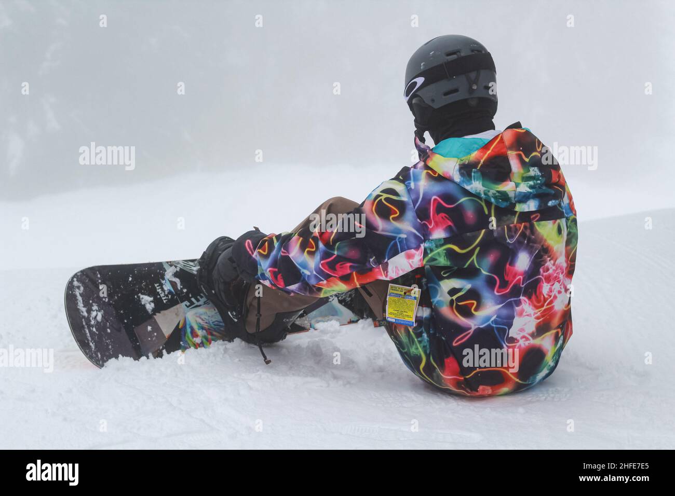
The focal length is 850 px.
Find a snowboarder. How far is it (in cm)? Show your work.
Pixel: (430, 243)
Endpoints: (225, 321), (567, 189)
Apparent span = √((567 − 225)² + (321 − 189)²) = 367 px
True span ≈ 96.7 cm
Distance from the camera = focal length × true span ÷ apparent span = 850 × 96.7 ÷ 367 = 224.0 cm
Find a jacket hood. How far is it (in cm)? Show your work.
Pixel: (500, 169)
Endpoints: (415, 146), (565, 186)
Apparent span = √((565 − 415)² + (186 − 146)²) = 155 px
True span ≈ 38.9 cm
Distance from the camera = focal length × true span ÷ apparent span = 850 × 38.9 ÷ 155 = 213.3 cm
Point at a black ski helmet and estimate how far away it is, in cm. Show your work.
Pixel: (447, 76)
Endpoints: (405, 100), (488, 52)
Apparent span = √((488 − 405)² + (100 − 52)²) = 96 px
True span ≈ 26.8 cm
Distance from the camera = focal length × true span ÷ apparent span = 850 × 26.8 ÷ 96 = 237.3 cm
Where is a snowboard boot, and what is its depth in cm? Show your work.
Pixel: (224, 286)
Endpoints: (212, 242), (239, 337)
Apparent span = √((239 − 212)² + (337 − 242)²) = 99 px
True span ≈ 31.8 cm
Distance from the camera = focal length × true span ÷ apparent span = 850 × 31.8 ÷ 99 = 273.0 cm
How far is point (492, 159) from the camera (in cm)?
211.5
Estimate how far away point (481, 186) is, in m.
2.11
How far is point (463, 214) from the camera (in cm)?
213.9
